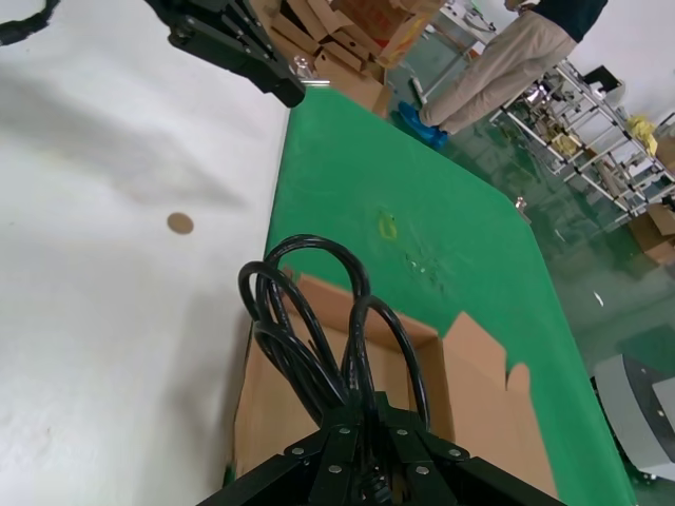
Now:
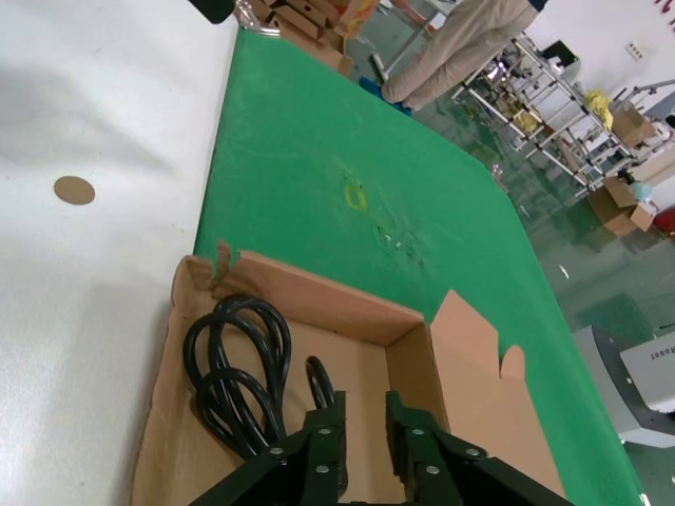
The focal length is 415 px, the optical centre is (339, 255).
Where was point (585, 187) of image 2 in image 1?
[627, 212]
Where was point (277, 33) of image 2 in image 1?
[327, 82]
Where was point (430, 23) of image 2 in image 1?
[472, 48]
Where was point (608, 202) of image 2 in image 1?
[650, 229]
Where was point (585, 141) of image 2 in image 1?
[628, 166]
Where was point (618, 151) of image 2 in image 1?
[664, 177]
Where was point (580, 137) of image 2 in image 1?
[623, 161]
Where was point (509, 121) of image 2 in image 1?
[548, 145]
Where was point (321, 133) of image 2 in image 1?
[361, 172]
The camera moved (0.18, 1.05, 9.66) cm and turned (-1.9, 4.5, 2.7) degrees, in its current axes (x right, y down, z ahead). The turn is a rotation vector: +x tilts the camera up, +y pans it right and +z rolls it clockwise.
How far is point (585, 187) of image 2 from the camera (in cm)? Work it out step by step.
In image 1: (627, 212)
Lens distortion: small
Without the rotation = (627, 212) rotated by (1.9, -4.5, -2.7) degrees = (580, 188)
Shift in x = 580 - 585 = -5 px, too small to triangulate
Depth by eye ≈ 488.6 cm
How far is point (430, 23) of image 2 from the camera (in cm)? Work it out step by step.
In image 1: (472, 48)
Lens distortion: small
Without the rotation = (472, 48) rotated by (1.9, -4.5, -2.7) degrees = (429, 30)
Shift in y = 30 - 23 = 7 px, too small to triangulate
Depth by eye ≈ 376.3 cm
